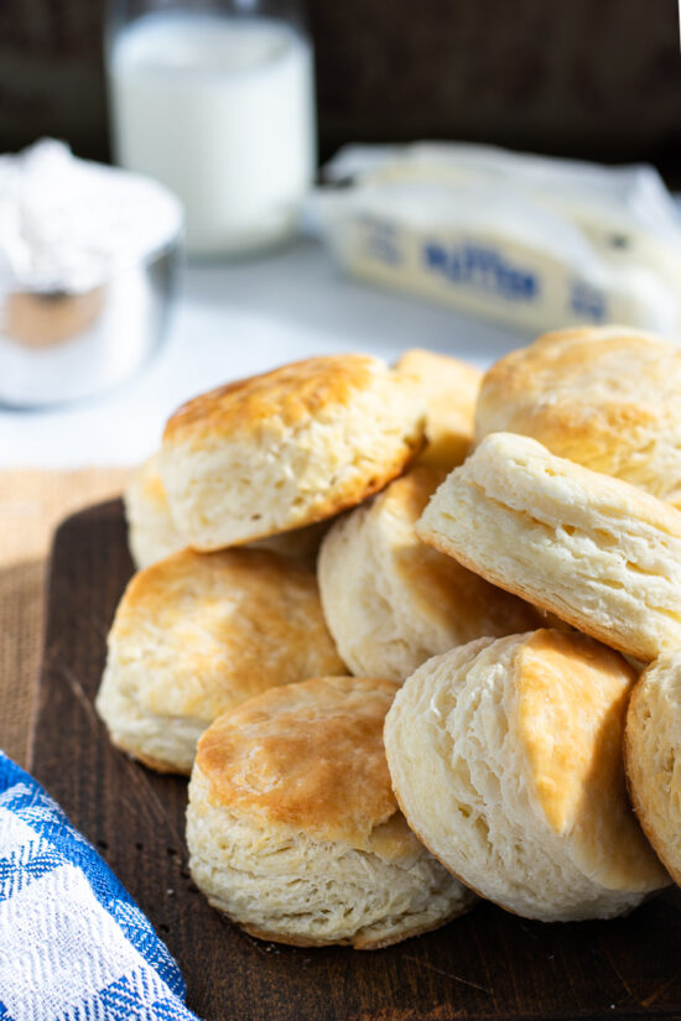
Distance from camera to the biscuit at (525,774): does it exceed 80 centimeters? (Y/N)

N.

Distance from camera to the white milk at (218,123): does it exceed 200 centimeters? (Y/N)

N.

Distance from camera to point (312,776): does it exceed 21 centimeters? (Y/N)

Y.

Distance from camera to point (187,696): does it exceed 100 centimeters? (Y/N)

N.

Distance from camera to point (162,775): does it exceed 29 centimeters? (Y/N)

Y.

